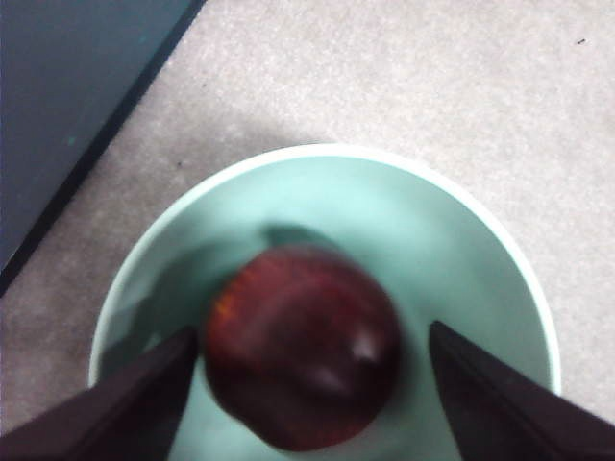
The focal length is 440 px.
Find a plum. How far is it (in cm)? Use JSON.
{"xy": [303, 361], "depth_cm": 10.7}
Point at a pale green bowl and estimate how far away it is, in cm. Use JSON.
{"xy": [317, 155], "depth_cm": 12.2}
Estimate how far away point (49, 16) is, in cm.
17.9
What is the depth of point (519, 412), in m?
0.078
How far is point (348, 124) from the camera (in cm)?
18.1
